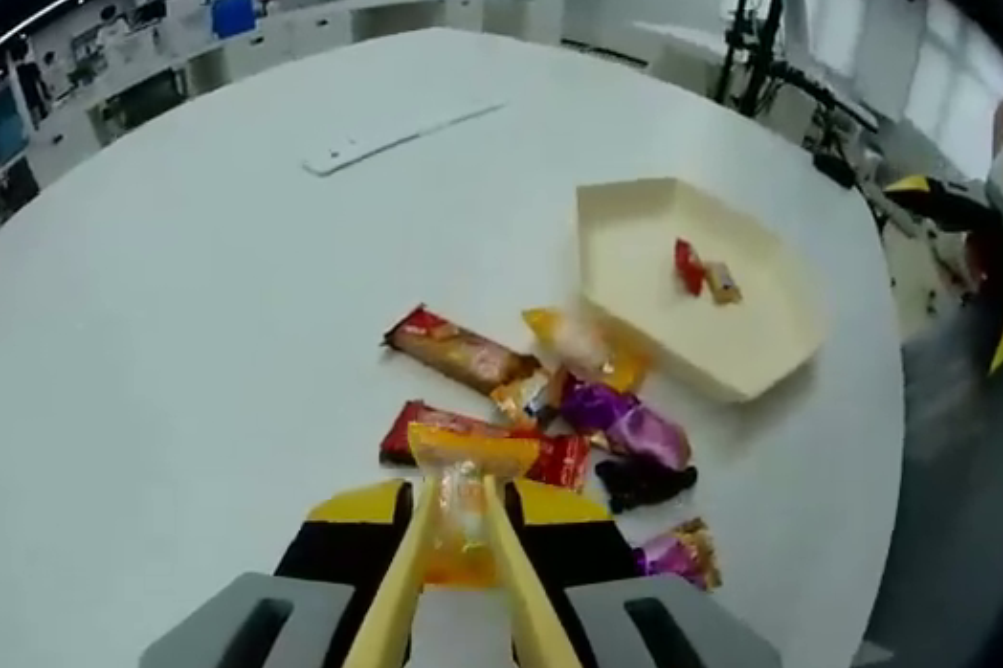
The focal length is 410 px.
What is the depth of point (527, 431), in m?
0.183
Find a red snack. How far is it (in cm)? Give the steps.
Location: (437, 343)
Endpoints: (397, 324), (515, 378)
Size in pixels = sqrt((515 - 397)^2 + (378 - 324)^2) = 130 px
Physical size ≈ 7.1 cm
Distance = focal length * physical size / size in pixels = 410 * 7.1 / 130 = 22.4 cm
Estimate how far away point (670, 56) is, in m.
1.615
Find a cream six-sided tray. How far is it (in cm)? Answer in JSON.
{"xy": [735, 349], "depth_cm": 22.0}
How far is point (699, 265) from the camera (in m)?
0.250
